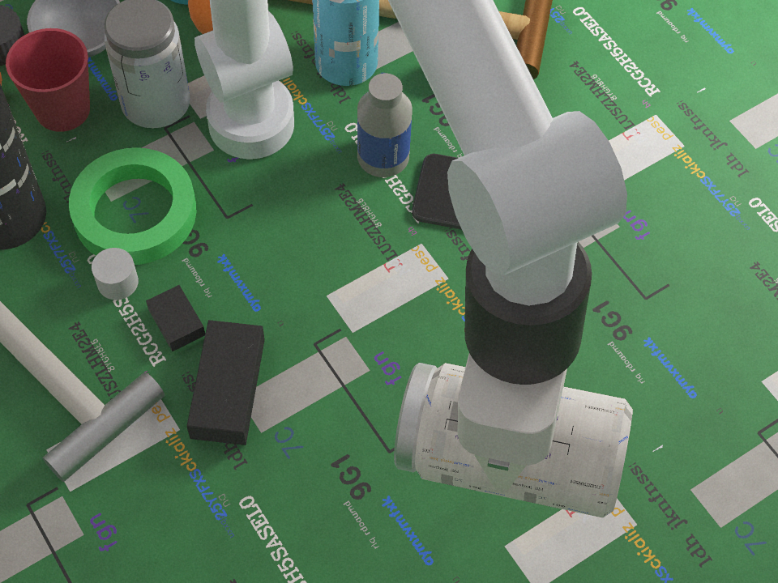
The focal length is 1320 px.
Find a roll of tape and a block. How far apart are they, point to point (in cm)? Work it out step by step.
Roll of tape: at (126, 170), depth ~ 123.4 cm
Block: at (176, 317), depth ~ 115.8 cm
Gap in the image plane ~ 14.9 cm
Depth gap = 123.4 - 115.8 = 7.6 cm
Total distance = sqrt(gap in the image plane**2 + depth gap**2) = sqrt(14.9**2 + 7.6**2) = 16.7 cm
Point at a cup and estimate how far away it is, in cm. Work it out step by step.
Position in the image: (49, 70)
Edges: (29, 33), (85, 119)
Apparent size = sqrt((85 - 29)**2 + (119 - 33)**2) = 103 px
Actual size ~ 9.4 cm
Depth = focal length * actual size / apparent size = 1320 * 9.4 / 103 = 120.5 cm
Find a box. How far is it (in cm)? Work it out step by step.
Position in the image: (226, 382)
Edges: (215, 441), (236, 323)
Apparent size = sqrt((236 - 215)**2 + (441 - 323)**2) = 120 px
Actual size ~ 10.5 cm
Depth = focal length * actual size / apparent size = 1320 * 10.5 / 120 = 115.5 cm
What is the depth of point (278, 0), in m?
1.360
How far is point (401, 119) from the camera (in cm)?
119.1
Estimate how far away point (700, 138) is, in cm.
128.7
